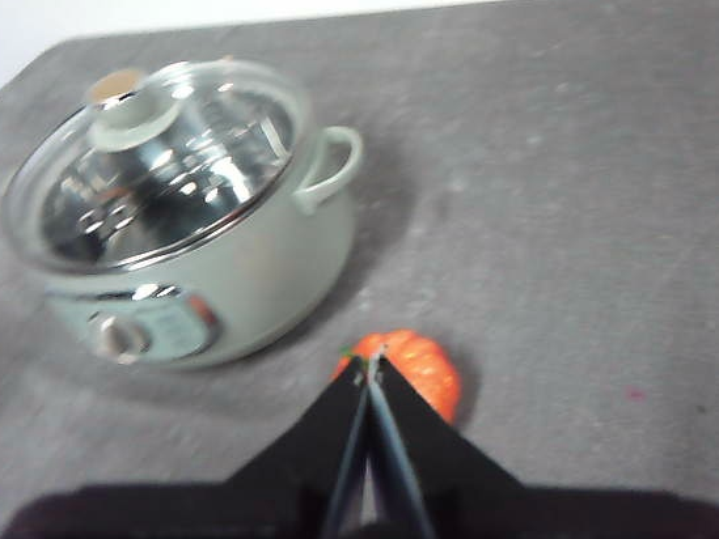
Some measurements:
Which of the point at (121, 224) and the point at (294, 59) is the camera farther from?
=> Between the point at (121, 224) and the point at (294, 59), the greater distance from the camera belongs to the point at (294, 59).
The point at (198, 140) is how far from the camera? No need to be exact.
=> Along the camera's viewing axis, the point at (198, 140) is 498 millimetres out.
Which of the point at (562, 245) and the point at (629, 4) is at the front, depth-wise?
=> Comparing how far the point at (562, 245) and the point at (629, 4) are from the camera, the nearer is the point at (562, 245).
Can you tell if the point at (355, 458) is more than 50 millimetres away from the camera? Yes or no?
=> Yes
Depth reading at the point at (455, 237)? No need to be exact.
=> From the viewpoint of this photo, the point at (455, 237) is 496 millimetres away.
